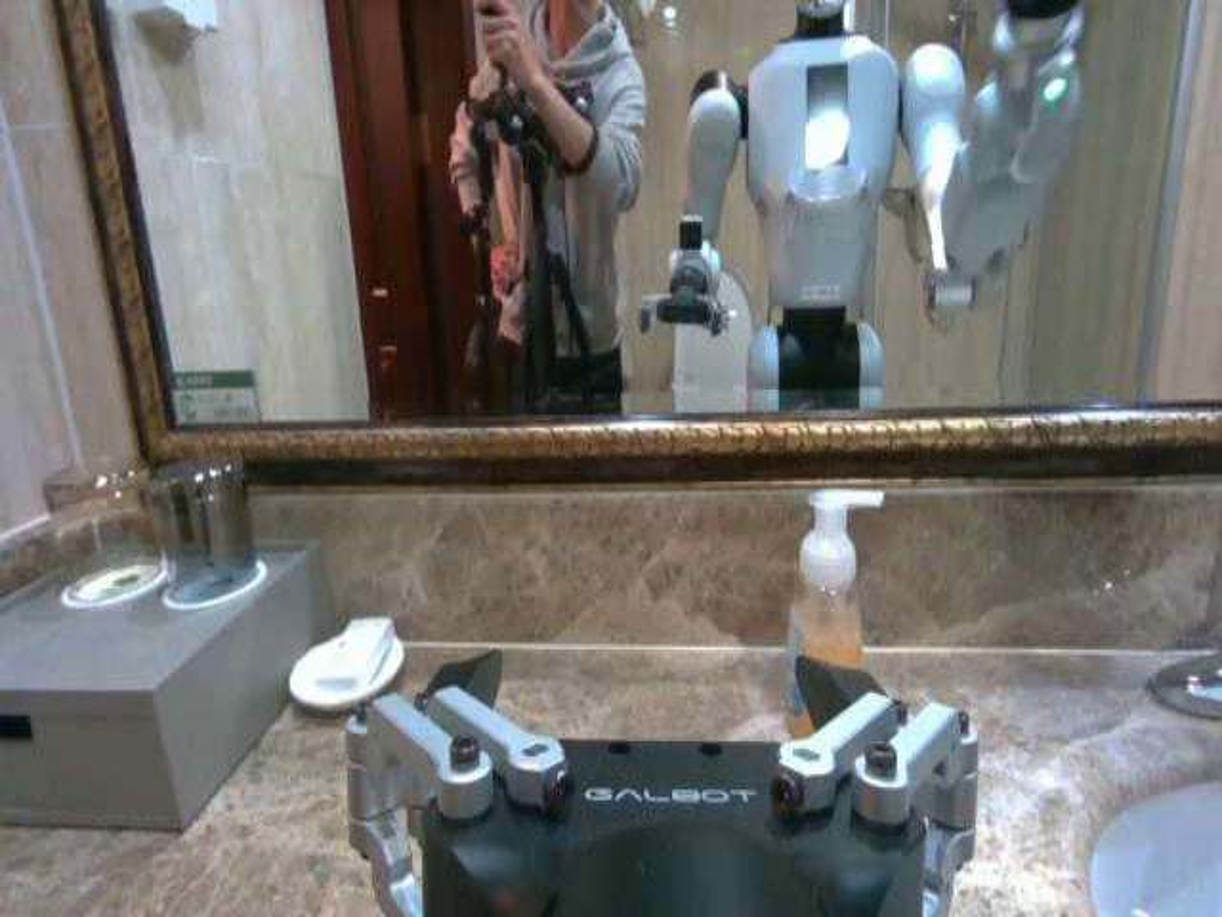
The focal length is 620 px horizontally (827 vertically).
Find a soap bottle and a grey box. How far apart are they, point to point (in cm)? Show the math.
Soap bottle: at (825, 616), depth ≈ 40.8 cm
Grey box: at (134, 705), depth ≈ 37.8 cm
Gap in the image plane ≈ 43.8 cm
Depth gap = 40.8 − 37.8 = 3.0 cm
Total distance = √(gap in the image plane² + depth gap²) = √(43.8² + 3.0²) = 43.9 cm
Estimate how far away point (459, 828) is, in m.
0.115
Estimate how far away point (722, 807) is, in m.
0.119
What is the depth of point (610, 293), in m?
1.320
